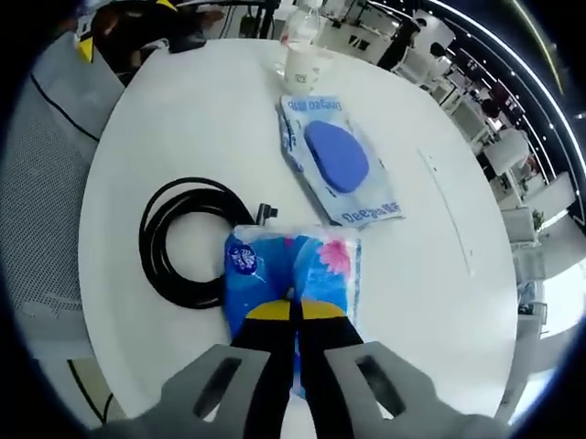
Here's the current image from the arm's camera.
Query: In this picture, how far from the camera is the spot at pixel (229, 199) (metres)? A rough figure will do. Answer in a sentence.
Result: The estimated depth of the spot at pixel (229, 199) from the camera is 0.17 m.
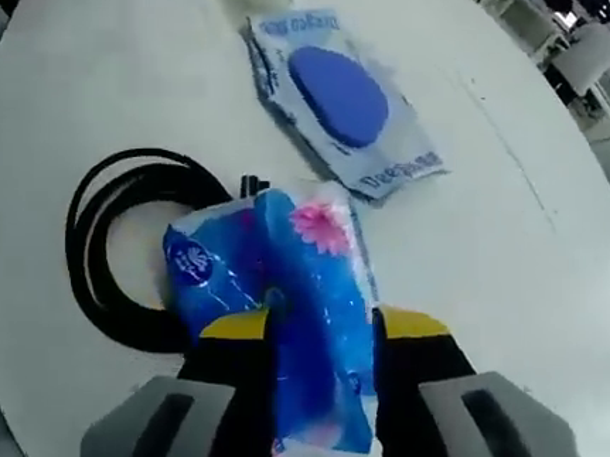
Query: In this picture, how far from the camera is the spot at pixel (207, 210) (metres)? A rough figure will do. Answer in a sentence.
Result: The estimated depth of the spot at pixel (207, 210) from the camera is 0.13 m.
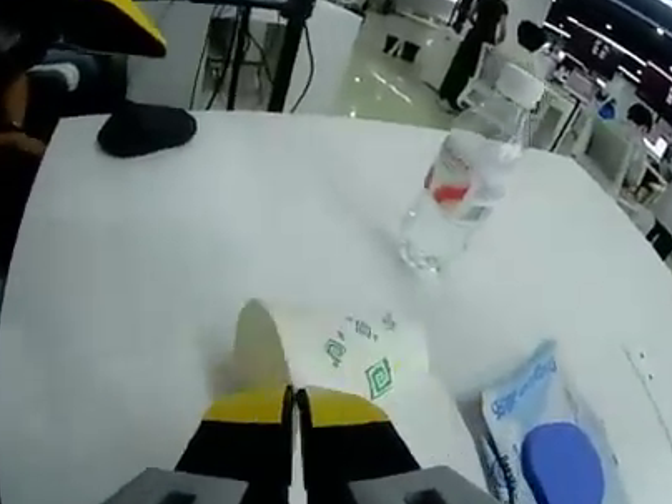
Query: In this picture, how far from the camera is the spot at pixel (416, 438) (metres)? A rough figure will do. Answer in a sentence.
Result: The estimated depth of the spot at pixel (416, 438) from the camera is 0.19 m.
